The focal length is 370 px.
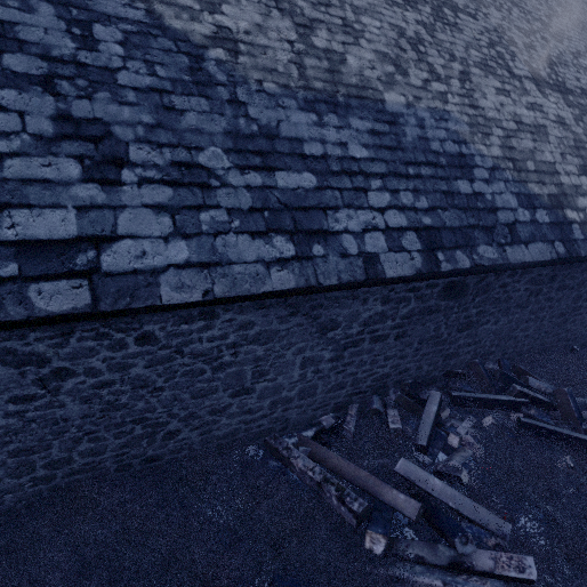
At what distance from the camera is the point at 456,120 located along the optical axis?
6210 mm

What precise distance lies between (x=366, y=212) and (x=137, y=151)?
273 centimetres

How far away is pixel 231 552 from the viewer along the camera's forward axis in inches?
149

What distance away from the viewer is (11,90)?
3.36 m

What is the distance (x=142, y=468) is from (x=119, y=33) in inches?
199

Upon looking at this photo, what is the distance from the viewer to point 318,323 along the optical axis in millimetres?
4692

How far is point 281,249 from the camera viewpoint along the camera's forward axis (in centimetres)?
405

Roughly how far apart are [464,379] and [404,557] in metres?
4.00

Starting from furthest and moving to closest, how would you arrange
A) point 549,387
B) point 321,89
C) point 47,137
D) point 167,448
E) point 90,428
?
1. point 549,387
2. point 321,89
3. point 167,448
4. point 90,428
5. point 47,137

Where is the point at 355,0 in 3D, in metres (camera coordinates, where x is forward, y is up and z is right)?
(6.03, 4.60, 0.97)

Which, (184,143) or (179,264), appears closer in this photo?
(179,264)

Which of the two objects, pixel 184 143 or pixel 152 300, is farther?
pixel 184 143

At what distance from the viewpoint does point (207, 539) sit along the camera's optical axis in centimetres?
382

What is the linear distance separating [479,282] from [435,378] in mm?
2044

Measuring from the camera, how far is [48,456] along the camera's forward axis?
381cm

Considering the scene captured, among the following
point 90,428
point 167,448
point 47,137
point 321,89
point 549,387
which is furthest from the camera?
point 549,387

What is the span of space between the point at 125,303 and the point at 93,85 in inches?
89.9

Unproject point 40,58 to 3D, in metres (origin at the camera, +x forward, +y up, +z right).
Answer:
(3.56, 2.23, -2.43)

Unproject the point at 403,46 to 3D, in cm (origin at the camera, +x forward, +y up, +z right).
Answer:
(619, 400, 178)

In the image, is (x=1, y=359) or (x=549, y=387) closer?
(x=1, y=359)

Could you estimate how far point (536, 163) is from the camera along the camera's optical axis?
689 centimetres

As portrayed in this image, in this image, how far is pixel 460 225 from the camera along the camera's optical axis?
5473 mm

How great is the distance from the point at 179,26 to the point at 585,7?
13.2m
